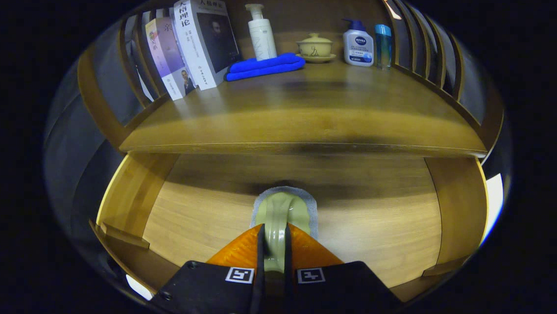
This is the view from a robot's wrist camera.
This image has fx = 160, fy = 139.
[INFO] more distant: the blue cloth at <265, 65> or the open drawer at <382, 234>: the blue cloth
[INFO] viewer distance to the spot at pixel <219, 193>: 22 cm
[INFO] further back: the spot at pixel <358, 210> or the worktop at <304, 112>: the spot at pixel <358, 210>
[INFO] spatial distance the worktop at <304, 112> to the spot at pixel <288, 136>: 4 cm
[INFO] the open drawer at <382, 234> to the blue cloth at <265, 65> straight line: 32 cm
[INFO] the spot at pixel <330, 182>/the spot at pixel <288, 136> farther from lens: the spot at pixel <330, 182>
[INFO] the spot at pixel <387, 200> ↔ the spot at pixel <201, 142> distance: 23 cm
